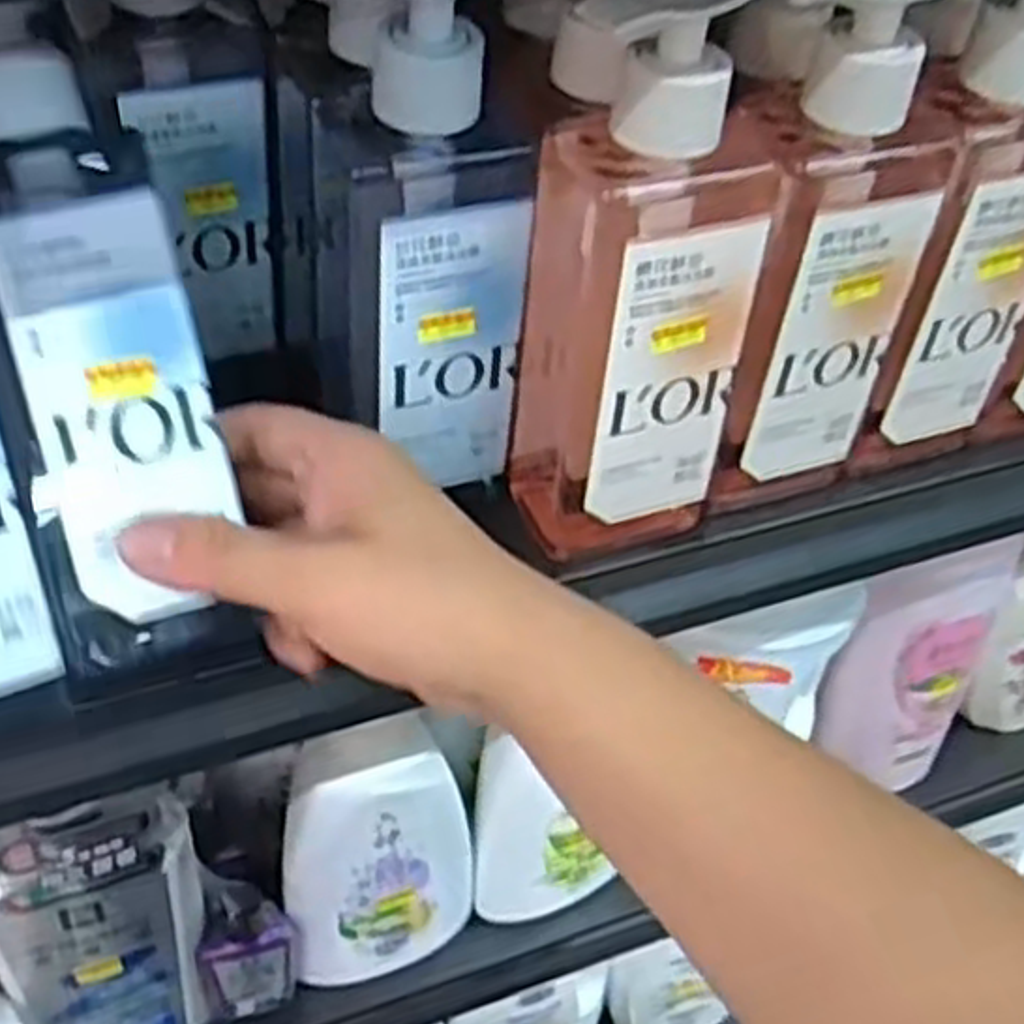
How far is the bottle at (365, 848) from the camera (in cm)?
67.3
